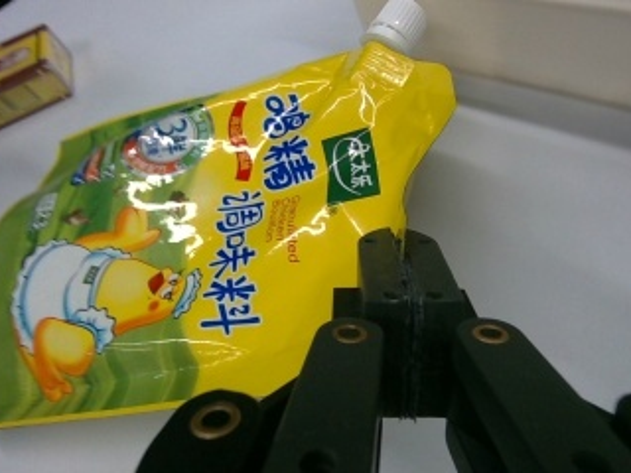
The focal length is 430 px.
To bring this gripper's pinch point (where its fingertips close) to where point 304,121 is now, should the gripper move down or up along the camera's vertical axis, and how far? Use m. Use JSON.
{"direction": "up", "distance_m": 0.053}

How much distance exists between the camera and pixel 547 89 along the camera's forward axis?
0.179 m

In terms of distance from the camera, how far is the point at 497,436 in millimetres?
54

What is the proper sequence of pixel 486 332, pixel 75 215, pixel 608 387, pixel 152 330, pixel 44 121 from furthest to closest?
pixel 44 121 > pixel 75 215 > pixel 152 330 > pixel 608 387 > pixel 486 332

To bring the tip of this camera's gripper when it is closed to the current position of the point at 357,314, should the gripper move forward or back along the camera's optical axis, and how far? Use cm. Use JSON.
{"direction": "back", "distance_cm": 2.3}

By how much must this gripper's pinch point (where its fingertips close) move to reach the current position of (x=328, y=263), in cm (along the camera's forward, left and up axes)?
(2.6, 1.5, -0.2)

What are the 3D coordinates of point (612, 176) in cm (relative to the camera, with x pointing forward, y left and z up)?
(15.5, -11.5, 2.3)

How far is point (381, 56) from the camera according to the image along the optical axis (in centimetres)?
16.3

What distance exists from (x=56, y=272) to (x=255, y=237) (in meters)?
0.083

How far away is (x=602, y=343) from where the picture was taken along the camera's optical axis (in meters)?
0.127

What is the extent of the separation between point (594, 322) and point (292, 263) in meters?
0.101

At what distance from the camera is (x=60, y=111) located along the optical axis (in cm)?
29.5

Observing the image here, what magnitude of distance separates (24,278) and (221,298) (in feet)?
0.284

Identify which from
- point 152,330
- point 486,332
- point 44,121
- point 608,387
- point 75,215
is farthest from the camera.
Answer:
point 44,121

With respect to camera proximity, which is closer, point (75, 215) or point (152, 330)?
point (152, 330)

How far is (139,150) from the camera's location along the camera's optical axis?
7.66 inches

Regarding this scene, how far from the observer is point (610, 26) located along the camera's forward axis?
138 millimetres

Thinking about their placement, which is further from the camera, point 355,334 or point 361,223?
point 361,223

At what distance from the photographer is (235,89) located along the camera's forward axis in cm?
19.2

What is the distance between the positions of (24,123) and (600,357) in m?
0.347

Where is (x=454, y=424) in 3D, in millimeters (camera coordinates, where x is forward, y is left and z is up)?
(73, -24, -33)

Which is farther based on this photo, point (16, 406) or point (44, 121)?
point (44, 121)

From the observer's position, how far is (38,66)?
0.940 ft

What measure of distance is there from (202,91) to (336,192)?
0.151 meters

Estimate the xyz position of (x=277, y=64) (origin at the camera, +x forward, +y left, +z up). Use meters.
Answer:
(0.254, 0.022, 0.101)

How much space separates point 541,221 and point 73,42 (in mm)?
358

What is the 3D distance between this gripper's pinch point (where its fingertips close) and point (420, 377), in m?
0.038
